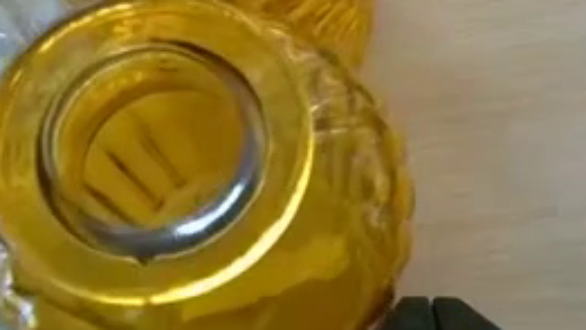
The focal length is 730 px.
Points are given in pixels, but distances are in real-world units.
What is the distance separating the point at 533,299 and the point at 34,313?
0.114 meters

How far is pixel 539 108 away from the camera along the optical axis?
0.585 ft

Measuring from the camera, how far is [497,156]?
176 millimetres

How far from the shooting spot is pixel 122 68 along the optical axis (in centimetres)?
9.8

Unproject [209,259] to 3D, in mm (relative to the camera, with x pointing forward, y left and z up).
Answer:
(89, 10, -11)

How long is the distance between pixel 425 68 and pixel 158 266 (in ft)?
0.374

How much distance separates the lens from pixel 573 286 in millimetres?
164

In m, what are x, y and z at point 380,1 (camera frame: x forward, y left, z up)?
(0.192, -0.023, 0.043)

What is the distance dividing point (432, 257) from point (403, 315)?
0.253 ft

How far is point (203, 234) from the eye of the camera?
0.090 metres

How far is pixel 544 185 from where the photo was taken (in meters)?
0.172

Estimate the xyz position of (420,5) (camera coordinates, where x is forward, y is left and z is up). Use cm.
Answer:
(19.0, -3.4, 4.2)

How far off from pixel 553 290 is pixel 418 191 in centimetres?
3.9

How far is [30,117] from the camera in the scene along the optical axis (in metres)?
0.097

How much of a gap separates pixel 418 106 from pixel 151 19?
0.316 ft

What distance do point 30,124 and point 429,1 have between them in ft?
0.401

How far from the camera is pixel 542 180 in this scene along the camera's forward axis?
0.566 ft

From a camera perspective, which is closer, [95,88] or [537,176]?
[95,88]

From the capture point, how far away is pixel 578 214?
169 mm

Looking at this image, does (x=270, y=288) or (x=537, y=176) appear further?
(x=537, y=176)

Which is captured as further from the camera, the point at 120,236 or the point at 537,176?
the point at 537,176
